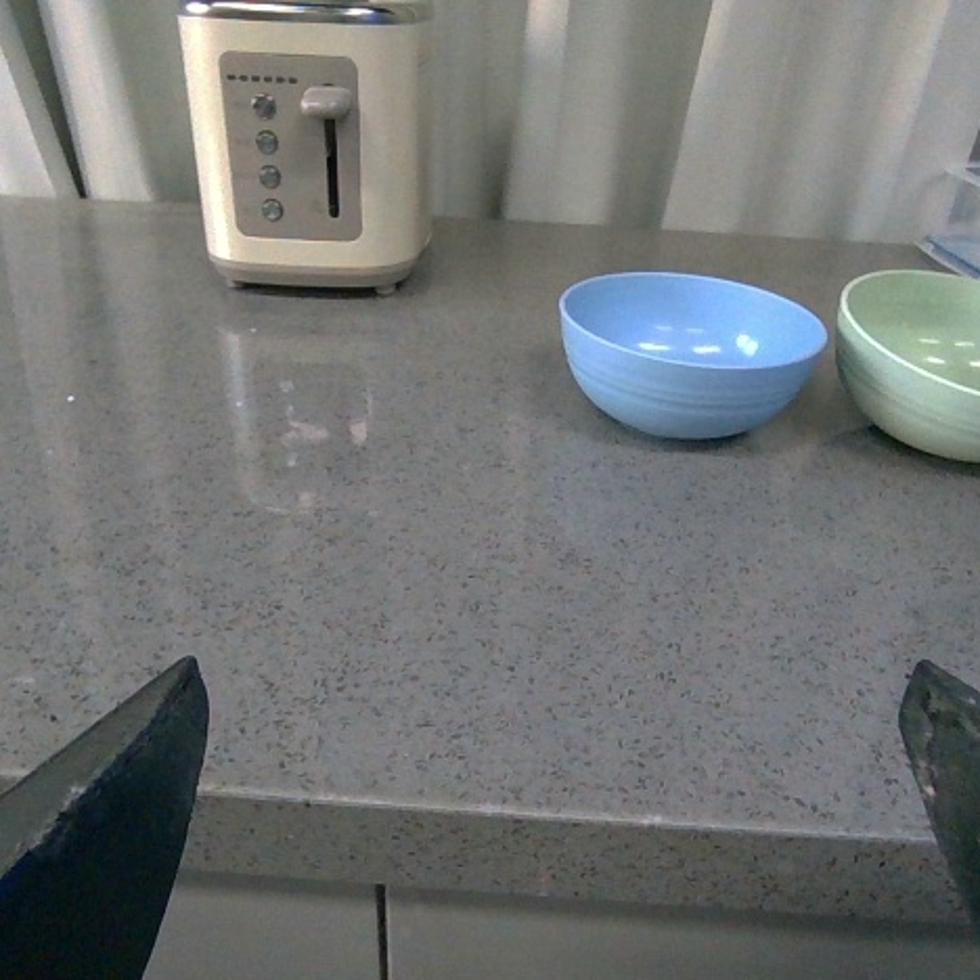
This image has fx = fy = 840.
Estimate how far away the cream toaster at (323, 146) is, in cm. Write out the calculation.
Real span ~ 15.0 cm
Edges: (195, 146), (428, 146)
Span in pixels = 428 - 195 = 233 px
Distance from the camera = focal length * real span / span in pixels = 840 * 15.0 / 233 = 54.1 cm
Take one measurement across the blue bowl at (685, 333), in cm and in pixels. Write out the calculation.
Real span ~ 11.4 cm
Edges: (568, 355), (817, 355)
Span in pixels = 817 - 568 = 249 px
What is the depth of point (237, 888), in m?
0.253
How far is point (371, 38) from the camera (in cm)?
49.2
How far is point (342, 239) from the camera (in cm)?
55.1
